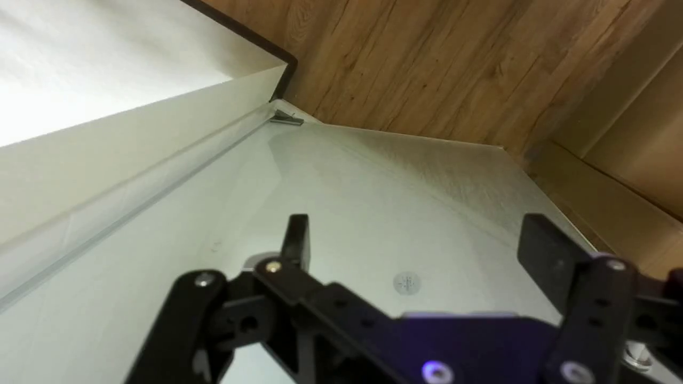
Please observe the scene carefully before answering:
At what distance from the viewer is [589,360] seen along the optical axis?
73mm

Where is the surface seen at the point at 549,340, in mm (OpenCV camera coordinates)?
(47, 33, 89)

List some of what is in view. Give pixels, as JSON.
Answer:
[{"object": "drain", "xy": [406, 282]}]

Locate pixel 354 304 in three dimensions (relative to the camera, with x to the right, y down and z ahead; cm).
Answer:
(0.2, 2.6, 9.0)

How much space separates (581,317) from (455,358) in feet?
0.107

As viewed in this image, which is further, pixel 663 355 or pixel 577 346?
pixel 663 355

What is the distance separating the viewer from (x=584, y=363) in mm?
72

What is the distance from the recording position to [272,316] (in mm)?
115

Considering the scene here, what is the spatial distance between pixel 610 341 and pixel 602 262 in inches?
1.91

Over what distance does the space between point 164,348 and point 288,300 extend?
0.029m

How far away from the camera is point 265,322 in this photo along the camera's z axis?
0.380 ft

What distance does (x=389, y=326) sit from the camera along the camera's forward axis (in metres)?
0.083

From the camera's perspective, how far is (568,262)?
128 millimetres

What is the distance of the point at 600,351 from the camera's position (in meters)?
0.075

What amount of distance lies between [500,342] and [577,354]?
0.017 metres

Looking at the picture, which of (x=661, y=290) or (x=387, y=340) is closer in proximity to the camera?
(x=387, y=340)

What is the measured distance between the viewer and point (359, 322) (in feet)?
0.282
